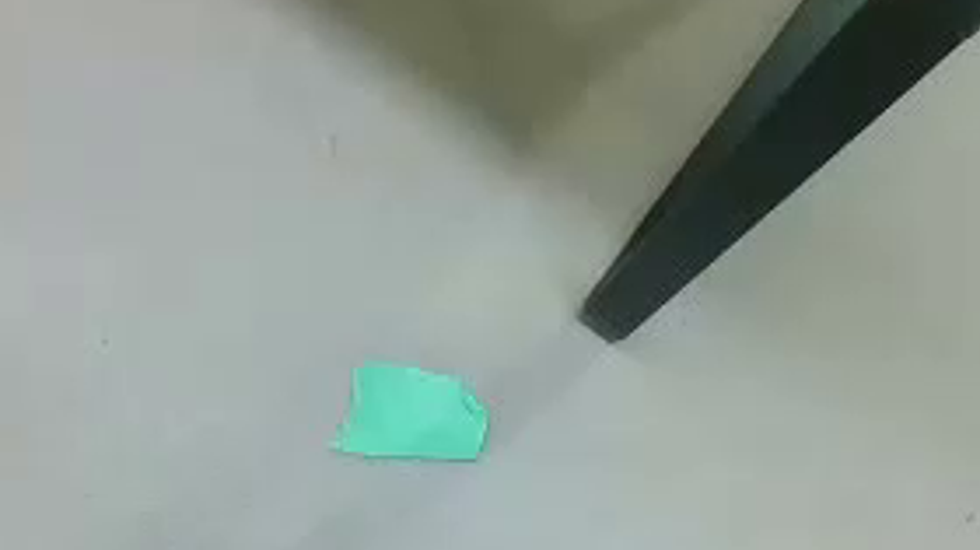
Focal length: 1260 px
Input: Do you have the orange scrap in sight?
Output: No
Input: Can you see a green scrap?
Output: Yes
